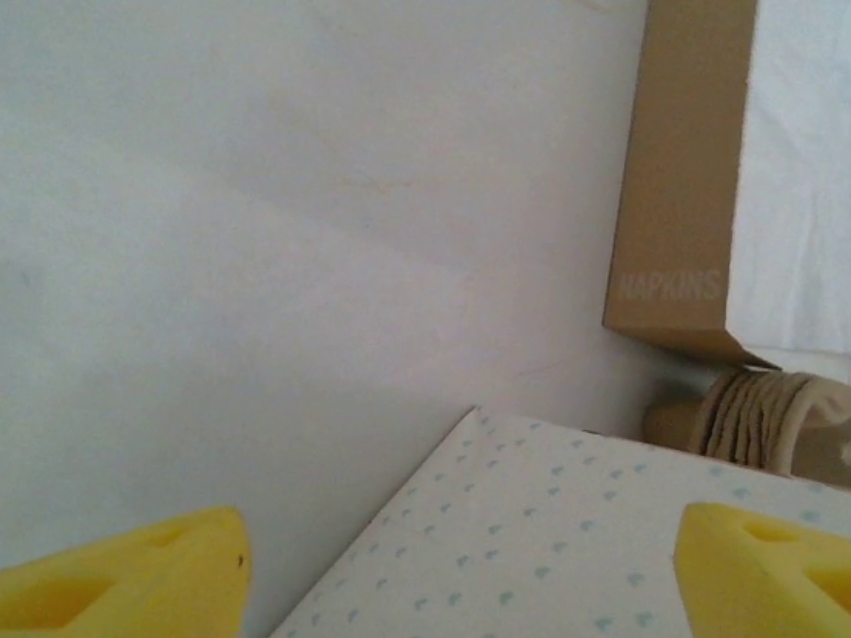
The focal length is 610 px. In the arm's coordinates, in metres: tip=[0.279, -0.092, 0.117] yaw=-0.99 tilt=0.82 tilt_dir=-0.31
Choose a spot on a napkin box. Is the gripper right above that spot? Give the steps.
Napkin box: pixel (683, 144)
Spot straight below the gripper: (232, 442)
Offset right in the picture ≈ 0.179 m
Offset up in the picture ≈ 0.110 m
Picture right, in the arm's axes = (cos(yaw), sin(yaw)) = (cos(-0.99), sin(-0.99)) = (0.549, -0.836)
Picture up, in the arm's axes = (-sin(yaw), cos(yaw)) = (0.836, 0.549)
Move = offset right × picture right + offset up × picture up = 0.179 × (0.549, -0.836) + 0.110 × (0.836, 0.549) = (0.190, -0.089) m
New position = tip + move = (0.279, -0.092) + (0.190, -0.089) = (0.469, -0.181) m
Length of the move = √(0.190² + (-0.089)²) = 0.210 m
Lined up (within 0.02 m)? 0.210 ≥ 0.02, so no
